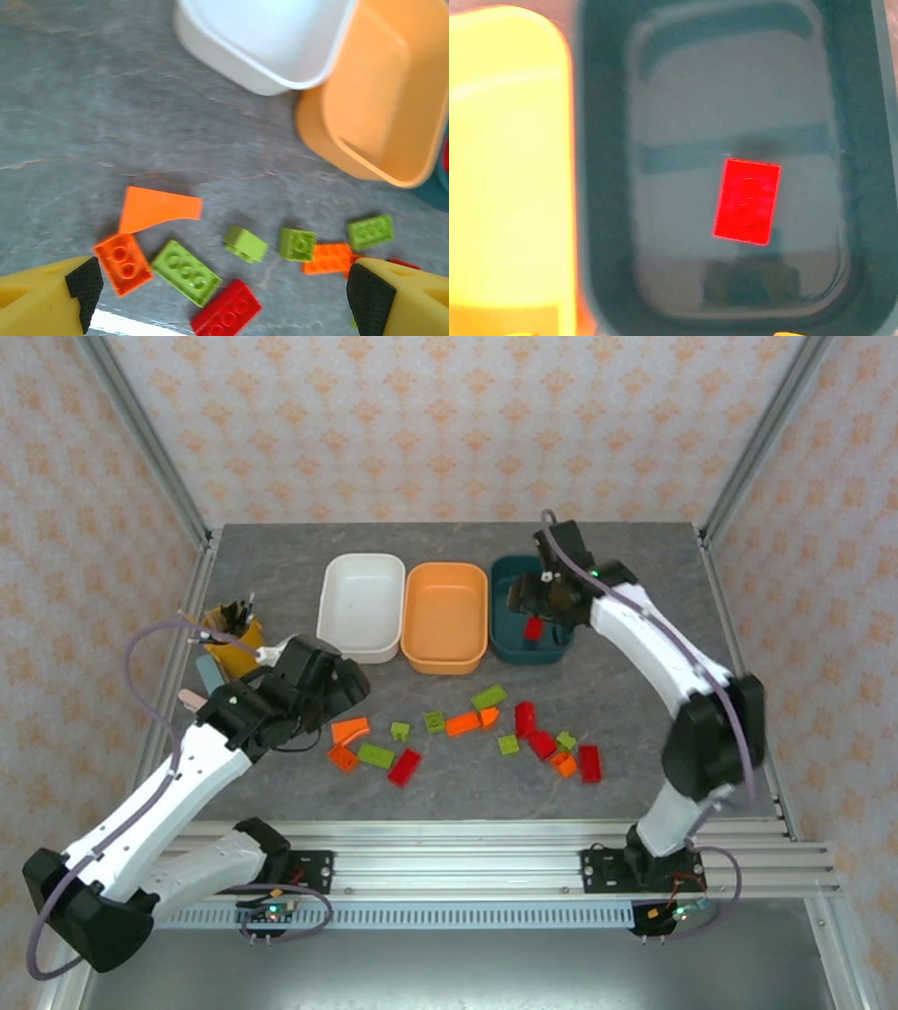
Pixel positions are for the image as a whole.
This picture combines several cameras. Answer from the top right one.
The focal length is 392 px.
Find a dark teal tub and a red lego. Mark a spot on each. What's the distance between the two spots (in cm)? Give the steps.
Dark teal tub: pixel (595, 167), depth ≈ 23.1 cm
Red lego: pixel (748, 200), depth ≈ 23.3 cm
Gap in the image plane ≈ 9.3 cm
Depth gap = 23.3 - 23.1 = 0.2 cm
Straight-line distance = √(gap in the image plane² + depth gap²) = √(9.3² + 0.2²) = 9.3 cm
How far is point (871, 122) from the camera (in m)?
0.201
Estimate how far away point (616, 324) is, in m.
0.212
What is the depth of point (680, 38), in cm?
27.7
